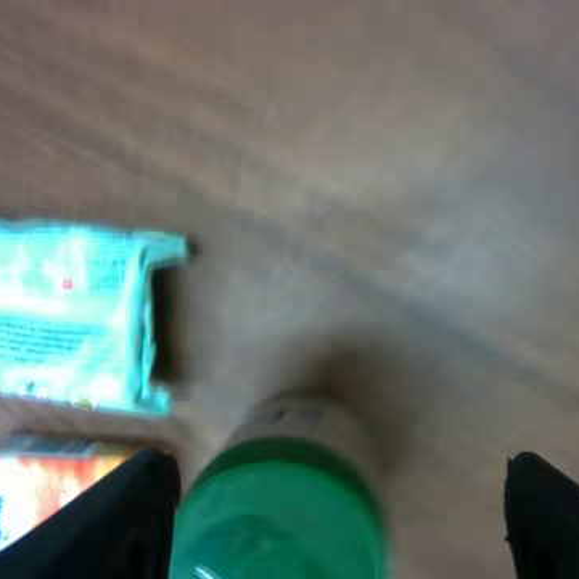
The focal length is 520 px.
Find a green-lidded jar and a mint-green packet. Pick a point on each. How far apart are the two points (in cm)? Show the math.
Green-lidded jar: at (280, 513), depth ≈ 12.6 cm
Mint-green packet: at (26, 307), depth ≈ 20.4 cm
Offset across the image ≈ 12.0 cm
Depth offset = 20.4 − 12.6 = 7.8 cm
Distance = √(offset across the image² + depth offset²) = √(12.0² + 7.8²) = 14.3 cm
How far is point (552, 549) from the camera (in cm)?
7.4
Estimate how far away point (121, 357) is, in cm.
19.3
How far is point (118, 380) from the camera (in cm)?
19.3
